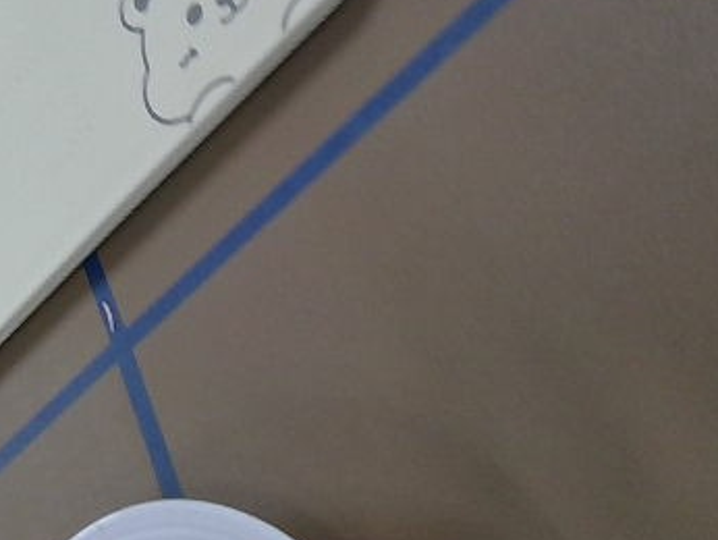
Question: How far is pixel (486,73) from where the picture was taken? Answer in a sentence.
Answer: Looking through the camera, pixel (486,73) is about 320 millimeters away.

Question: Estimate the distance between the camera and pixel (683,528). Answer in a sentence.
Answer: Looking through the camera, pixel (683,528) is about 257 millimeters away.

Question: how far away is pixel (345,300) from the camera in this shot
Answer in a sentence.
Answer: Relative to the camera, pixel (345,300) sits at a depth of 334 millimeters.

Question: Is it the case that pixel (59,503) is closer to the camera than pixel (353,472)?
Answer: No.

Question: Can you tell if pixel (486,206) is more than 200 millimeters away from the camera?
Answer: Yes.

Question: How far away from the viewer does pixel (698,109) sit? Answer in a sentence.
Answer: Pixel (698,109) lies at roughly 278 millimeters from the camera.

Question: How far apart, point to point, are pixel (486,206) and pixel (59,503)? Answer in a sentence.
Answer: The distance from pixel (486,206) to pixel (59,503) is 228 millimeters.

